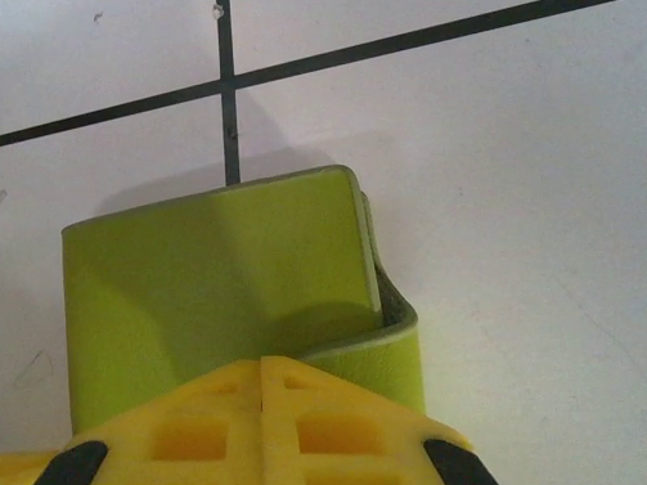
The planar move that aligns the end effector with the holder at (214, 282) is 0.9cm left and 1.4cm up.
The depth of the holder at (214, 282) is 9.9cm.
